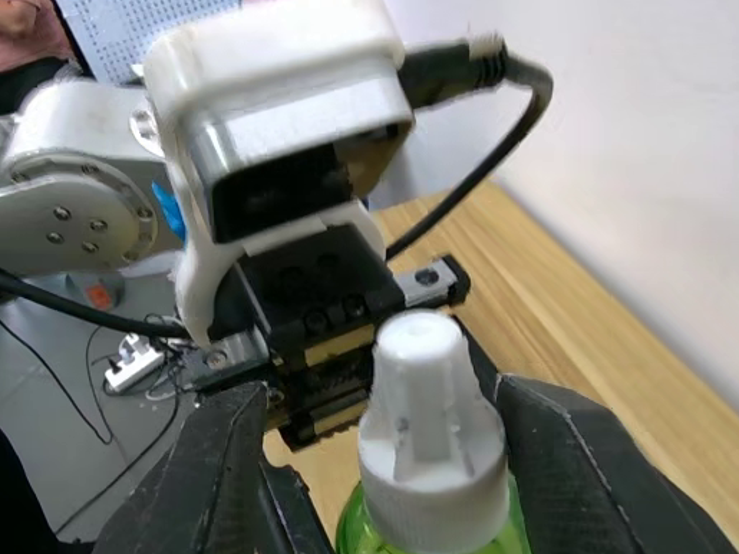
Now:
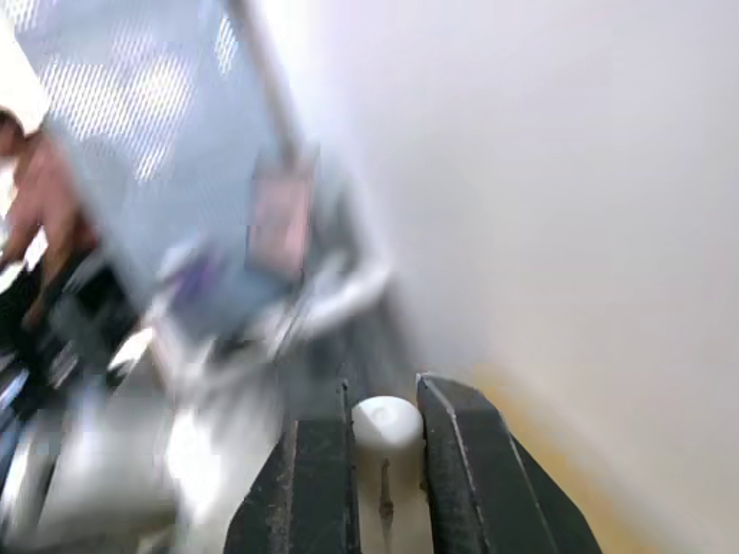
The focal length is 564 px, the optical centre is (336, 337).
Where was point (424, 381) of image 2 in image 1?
on the gripper
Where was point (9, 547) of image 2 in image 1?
out of view
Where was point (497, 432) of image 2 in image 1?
on the gripper
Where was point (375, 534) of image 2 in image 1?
moved
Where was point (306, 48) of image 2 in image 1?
out of view
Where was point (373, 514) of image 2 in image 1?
moved
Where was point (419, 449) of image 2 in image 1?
on the gripper
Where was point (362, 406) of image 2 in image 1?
on the gripper
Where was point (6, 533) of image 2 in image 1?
out of view
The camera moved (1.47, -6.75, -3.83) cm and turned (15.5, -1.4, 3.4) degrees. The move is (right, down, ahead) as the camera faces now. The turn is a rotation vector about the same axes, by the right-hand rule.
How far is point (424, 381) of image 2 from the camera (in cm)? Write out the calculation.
Match in image 1: it moves with the camera, so can't triangulate
Depth by eye ≈ 9.7 cm
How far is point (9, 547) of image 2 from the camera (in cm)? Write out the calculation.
Match in image 1: out of view, so can't triangulate
Depth by eye ≈ 23.5 cm
